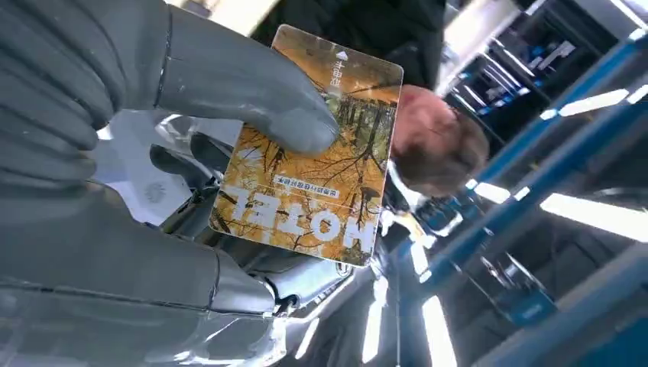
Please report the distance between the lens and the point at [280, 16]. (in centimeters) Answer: 70 cm
